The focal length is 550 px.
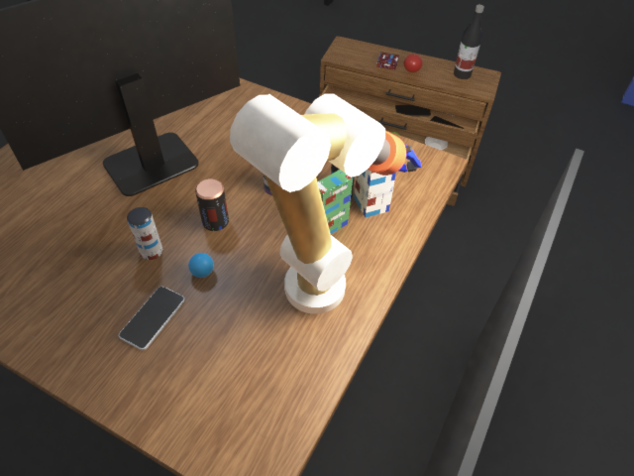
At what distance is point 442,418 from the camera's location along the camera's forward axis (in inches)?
74.96

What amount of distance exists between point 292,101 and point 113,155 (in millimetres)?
549

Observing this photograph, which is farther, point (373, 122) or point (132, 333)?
point (132, 333)

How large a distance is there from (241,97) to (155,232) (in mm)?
626

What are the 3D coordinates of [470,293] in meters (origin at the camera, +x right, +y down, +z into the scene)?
(0.625, 0.225, 2.236)

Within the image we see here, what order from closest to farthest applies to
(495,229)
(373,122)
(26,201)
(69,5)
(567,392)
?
(373,122) → (69,5) → (26,201) → (567,392) → (495,229)

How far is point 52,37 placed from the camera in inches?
43.95

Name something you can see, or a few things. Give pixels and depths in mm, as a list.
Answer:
- box (336, 198): 1258 mm
- ball (201, 265): 1220 mm
- can (145, 233): 1212 mm
- phone (152, 317): 1182 mm

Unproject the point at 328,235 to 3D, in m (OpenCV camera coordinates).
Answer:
(0.022, -0.005, 1.055)

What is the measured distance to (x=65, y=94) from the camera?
1213mm

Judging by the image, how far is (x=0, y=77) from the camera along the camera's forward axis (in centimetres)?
110.7

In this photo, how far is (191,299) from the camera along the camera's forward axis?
122.2 centimetres

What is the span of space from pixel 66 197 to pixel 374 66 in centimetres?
144.8

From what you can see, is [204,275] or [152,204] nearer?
[204,275]

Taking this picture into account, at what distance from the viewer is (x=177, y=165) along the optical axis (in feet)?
4.846

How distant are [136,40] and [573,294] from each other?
189.8cm

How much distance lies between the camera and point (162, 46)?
1.276 m

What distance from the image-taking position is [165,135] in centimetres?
155.2
